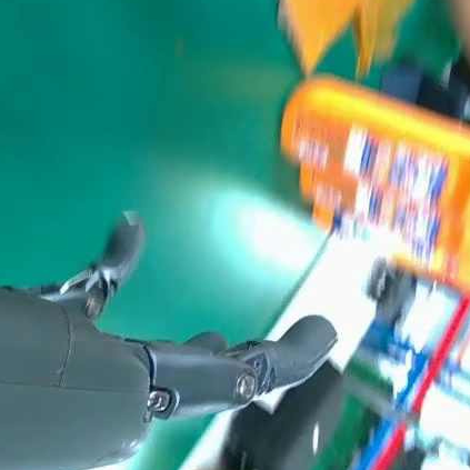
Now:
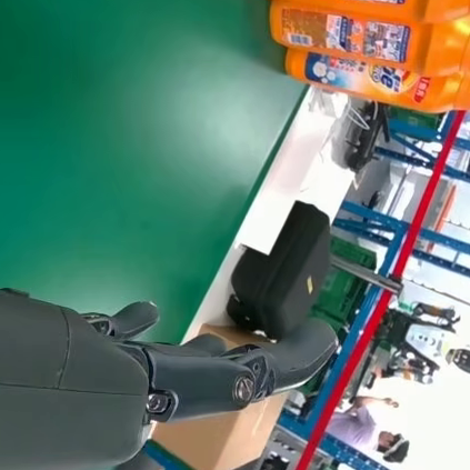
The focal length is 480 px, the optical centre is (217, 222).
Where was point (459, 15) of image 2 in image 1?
out of view
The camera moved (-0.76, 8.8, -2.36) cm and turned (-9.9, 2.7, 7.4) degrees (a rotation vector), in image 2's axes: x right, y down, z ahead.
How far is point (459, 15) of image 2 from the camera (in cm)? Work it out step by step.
Match in image 1: out of view, so can't triangulate
Depth by eye ~ 47.2 cm
